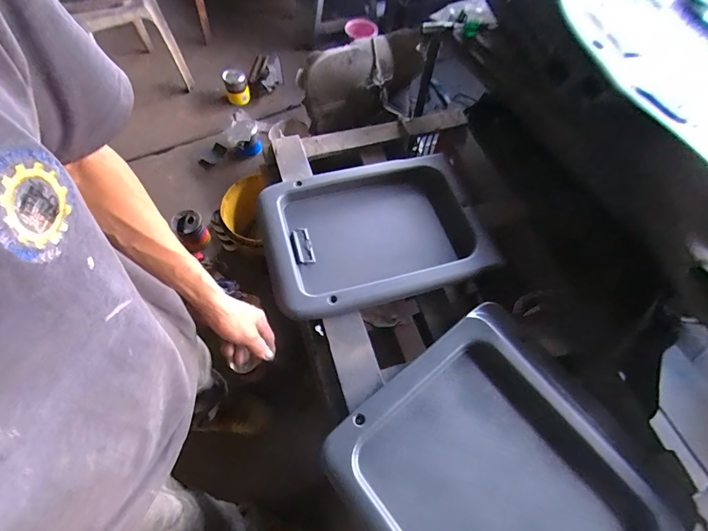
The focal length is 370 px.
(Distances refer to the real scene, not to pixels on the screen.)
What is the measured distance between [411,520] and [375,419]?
13.5 centimetres

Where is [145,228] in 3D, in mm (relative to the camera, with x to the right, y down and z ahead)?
(-226, -41, 404)

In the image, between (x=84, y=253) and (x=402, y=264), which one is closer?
(x=84, y=253)

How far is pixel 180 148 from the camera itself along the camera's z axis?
1.556 m

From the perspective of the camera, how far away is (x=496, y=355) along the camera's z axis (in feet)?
1.966

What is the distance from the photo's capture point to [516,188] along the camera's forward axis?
2.483ft

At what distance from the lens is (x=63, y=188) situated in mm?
219

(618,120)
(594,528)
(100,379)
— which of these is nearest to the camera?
(100,379)

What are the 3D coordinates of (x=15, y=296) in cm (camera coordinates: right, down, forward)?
(-17.6, 1.6, 19.3)

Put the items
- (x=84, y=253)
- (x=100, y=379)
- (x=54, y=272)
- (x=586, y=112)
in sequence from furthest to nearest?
(x=586, y=112), (x=100, y=379), (x=84, y=253), (x=54, y=272)

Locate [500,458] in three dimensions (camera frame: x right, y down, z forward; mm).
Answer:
(215, 282, 542)

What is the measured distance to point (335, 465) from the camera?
0.505 meters

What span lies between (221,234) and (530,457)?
106.4 centimetres

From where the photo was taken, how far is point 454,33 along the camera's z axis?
0.821 metres

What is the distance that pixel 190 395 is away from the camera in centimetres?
46.0

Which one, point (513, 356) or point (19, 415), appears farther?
point (513, 356)

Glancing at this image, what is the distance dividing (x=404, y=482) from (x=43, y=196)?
52.2 cm

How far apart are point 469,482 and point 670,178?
0.554 meters

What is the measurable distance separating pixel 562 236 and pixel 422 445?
45.9 centimetres

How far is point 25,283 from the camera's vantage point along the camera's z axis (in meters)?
0.196

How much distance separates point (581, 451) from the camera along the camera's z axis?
1.794 ft

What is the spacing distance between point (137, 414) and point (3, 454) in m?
0.128

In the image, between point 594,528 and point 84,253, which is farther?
point 594,528
